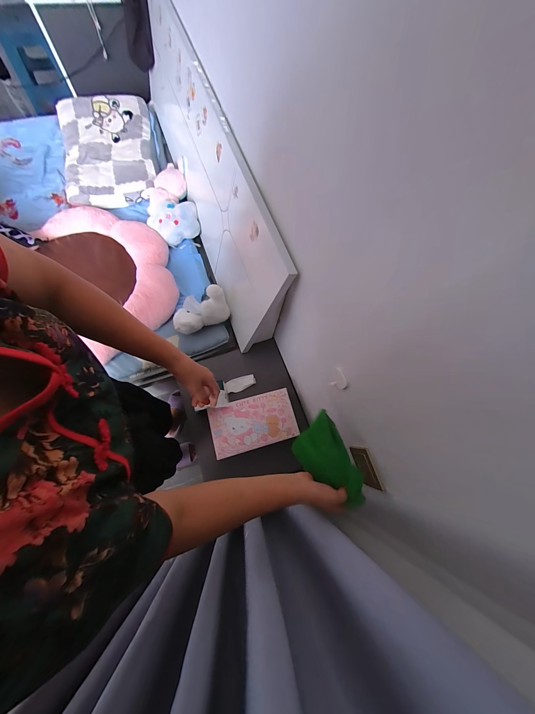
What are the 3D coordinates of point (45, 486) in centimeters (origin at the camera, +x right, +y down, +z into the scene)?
(-17.1, 10.0, 19.5)

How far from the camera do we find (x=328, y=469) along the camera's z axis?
51.1 cm

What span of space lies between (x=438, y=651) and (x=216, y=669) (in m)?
0.313

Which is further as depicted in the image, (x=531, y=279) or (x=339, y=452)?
(x=531, y=279)

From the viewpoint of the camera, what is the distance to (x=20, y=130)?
137.3cm

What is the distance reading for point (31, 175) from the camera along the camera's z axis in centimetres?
127.0

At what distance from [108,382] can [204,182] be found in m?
1.232

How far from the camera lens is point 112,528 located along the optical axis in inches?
8.26

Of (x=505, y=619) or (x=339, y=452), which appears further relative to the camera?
(x=339, y=452)

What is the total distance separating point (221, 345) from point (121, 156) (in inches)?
45.83

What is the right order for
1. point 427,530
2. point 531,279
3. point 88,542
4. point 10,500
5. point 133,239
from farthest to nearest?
point 133,239
point 531,279
point 427,530
point 88,542
point 10,500

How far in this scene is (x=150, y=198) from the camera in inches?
46.12

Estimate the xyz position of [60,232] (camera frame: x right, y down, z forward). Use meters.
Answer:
(-0.885, -0.534, 1.083)

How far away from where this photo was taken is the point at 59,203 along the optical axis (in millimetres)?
1216

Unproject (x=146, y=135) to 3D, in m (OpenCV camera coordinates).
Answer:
(-0.644, -1.173, 1.340)

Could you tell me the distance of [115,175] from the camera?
1.219 metres

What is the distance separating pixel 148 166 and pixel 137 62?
25.62 inches

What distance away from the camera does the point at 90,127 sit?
4.415 ft

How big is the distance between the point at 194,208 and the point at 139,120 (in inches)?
28.57

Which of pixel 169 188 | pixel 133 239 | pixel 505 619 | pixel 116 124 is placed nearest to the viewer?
pixel 505 619

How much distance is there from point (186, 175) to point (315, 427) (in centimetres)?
124.7

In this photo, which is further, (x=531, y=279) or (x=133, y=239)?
(x=133, y=239)

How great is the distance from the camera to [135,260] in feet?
3.425
